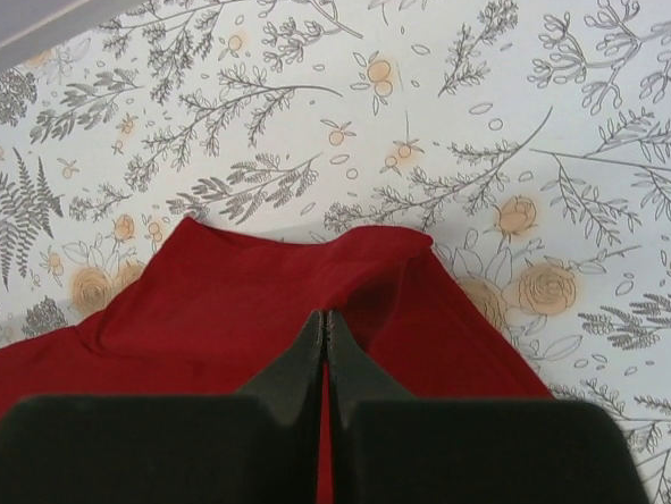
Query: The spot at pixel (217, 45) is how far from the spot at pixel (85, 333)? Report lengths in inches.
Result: 8.4
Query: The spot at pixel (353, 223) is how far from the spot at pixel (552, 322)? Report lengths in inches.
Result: 4.6
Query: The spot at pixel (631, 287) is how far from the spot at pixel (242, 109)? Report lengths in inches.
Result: 9.2
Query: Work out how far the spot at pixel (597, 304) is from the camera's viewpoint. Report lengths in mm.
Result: 217
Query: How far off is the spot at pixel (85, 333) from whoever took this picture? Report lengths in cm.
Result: 30.8
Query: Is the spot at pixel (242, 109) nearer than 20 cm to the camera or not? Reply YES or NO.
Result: NO.
